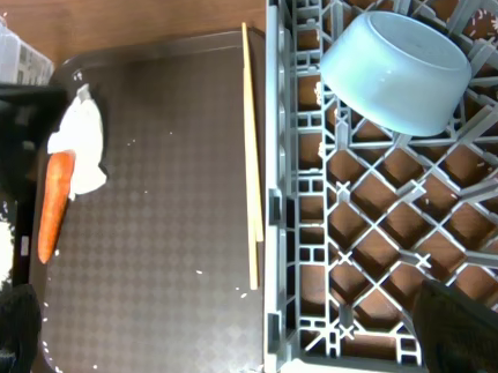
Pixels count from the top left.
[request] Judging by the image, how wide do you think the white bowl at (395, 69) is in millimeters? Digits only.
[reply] 100
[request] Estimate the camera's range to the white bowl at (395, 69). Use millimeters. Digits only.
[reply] 260
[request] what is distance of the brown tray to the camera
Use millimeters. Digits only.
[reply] 414
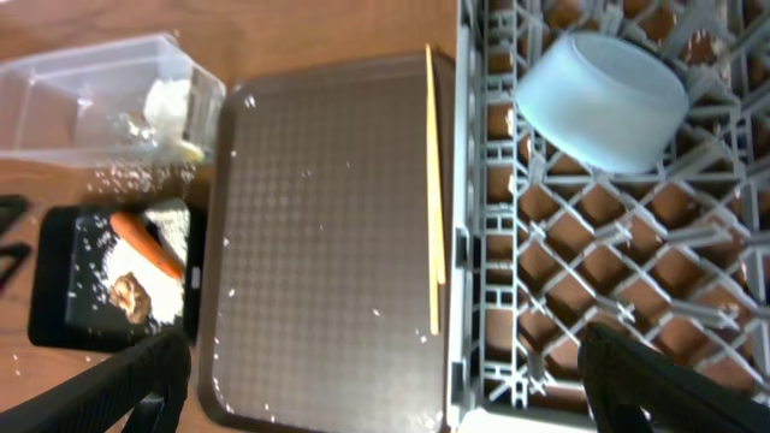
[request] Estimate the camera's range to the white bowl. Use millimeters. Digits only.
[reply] 245
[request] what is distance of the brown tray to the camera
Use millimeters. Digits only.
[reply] 411
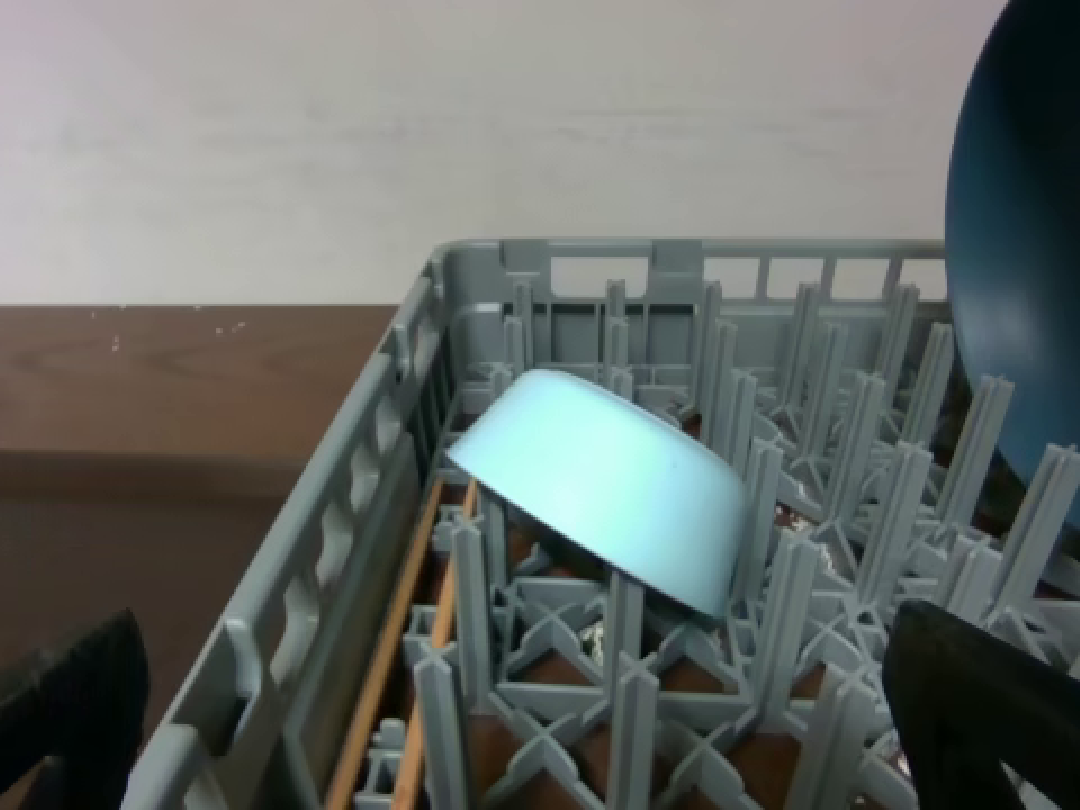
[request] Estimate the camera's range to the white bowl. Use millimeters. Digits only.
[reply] 236
